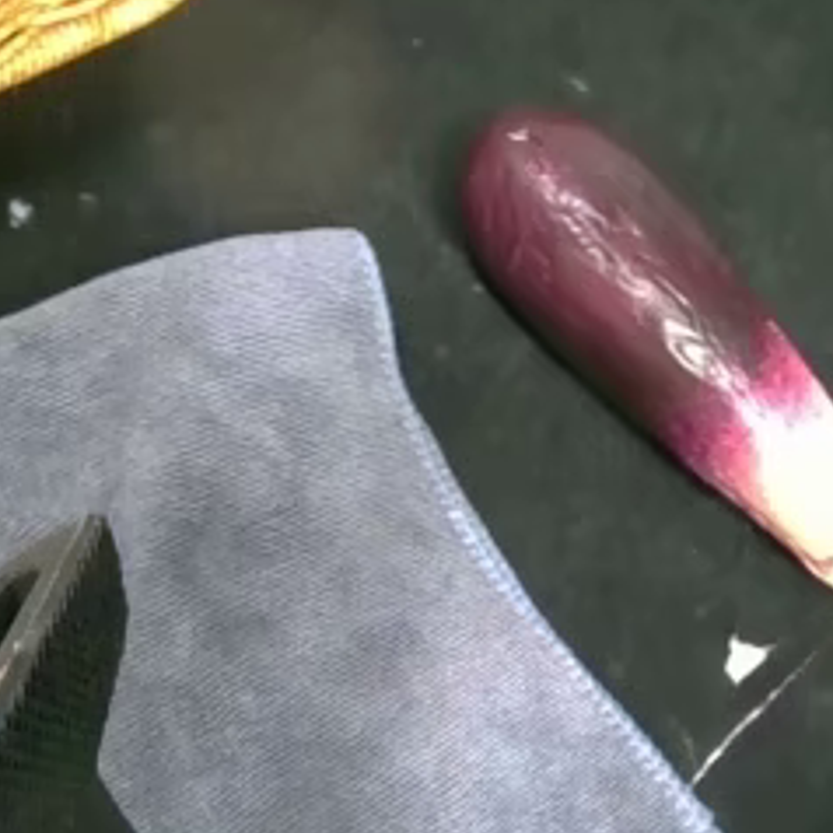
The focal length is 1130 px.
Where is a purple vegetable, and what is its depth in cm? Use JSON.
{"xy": [603, 264], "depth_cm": 26.7}
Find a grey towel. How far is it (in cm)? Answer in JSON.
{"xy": [411, 810], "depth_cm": 22.3}
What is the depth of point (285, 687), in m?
0.221
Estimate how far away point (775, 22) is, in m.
0.356
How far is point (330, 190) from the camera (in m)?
0.287
